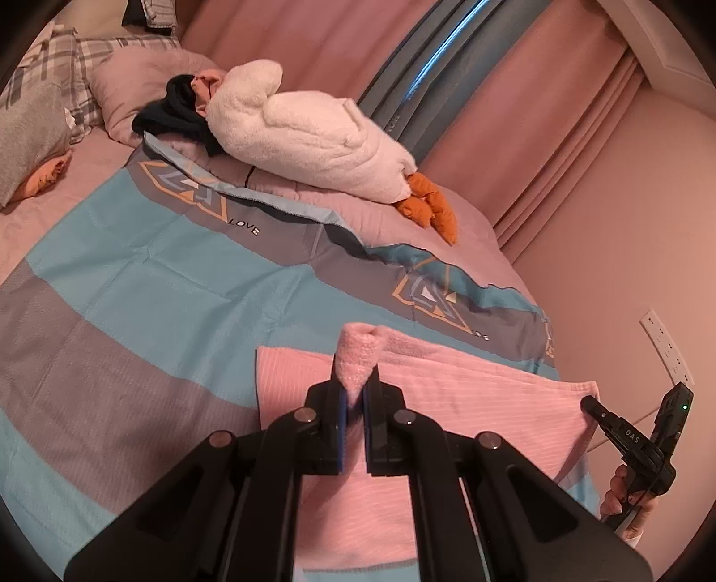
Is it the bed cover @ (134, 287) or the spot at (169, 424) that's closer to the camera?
the spot at (169, 424)
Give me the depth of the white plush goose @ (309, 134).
approximately 45.1 cm
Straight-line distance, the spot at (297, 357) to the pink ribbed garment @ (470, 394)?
approximately 21.3 cm
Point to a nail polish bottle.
not in this picture
